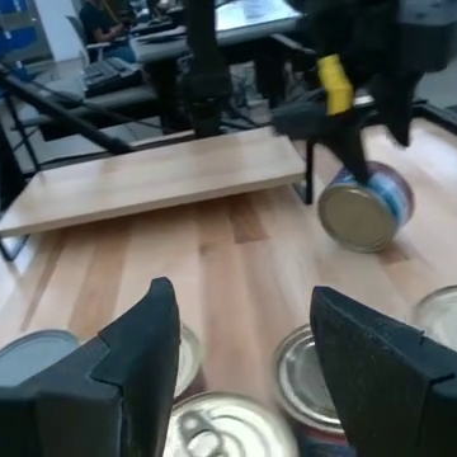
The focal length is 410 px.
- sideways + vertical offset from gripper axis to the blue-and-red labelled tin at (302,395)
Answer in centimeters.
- right: 4.4 cm, down: 11.8 cm
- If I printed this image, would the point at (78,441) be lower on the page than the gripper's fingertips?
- yes
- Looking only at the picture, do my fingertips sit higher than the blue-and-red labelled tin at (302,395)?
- yes
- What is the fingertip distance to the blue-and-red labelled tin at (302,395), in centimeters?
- 15.8 cm
